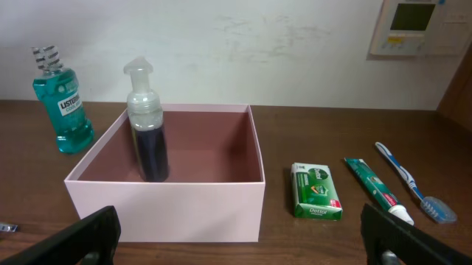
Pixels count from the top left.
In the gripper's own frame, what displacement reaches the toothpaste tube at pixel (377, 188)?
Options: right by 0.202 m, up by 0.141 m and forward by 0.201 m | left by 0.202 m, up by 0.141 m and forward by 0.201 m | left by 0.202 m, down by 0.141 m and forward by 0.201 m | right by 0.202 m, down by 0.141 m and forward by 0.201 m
right by 0.202 m, down by 0.141 m and forward by 0.201 m
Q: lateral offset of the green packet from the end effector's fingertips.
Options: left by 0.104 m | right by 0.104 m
right by 0.104 m
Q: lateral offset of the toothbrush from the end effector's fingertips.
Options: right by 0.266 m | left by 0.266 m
right by 0.266 m
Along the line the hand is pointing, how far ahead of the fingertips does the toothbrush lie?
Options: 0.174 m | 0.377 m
0.174 m
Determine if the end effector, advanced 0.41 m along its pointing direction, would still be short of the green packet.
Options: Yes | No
No
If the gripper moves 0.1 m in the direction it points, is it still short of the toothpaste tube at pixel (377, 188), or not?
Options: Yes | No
Yes
